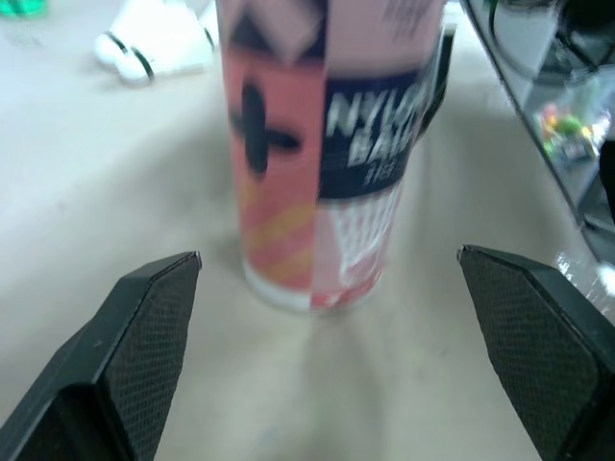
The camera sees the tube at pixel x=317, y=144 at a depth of 0.10 metres.
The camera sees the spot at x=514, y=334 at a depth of 0.08 metres.
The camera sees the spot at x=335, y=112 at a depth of 0.09 metres.
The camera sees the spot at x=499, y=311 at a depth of 0.08 metres.
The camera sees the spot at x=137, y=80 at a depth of 0.32 metres.
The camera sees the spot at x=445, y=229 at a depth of 0.19 metres.
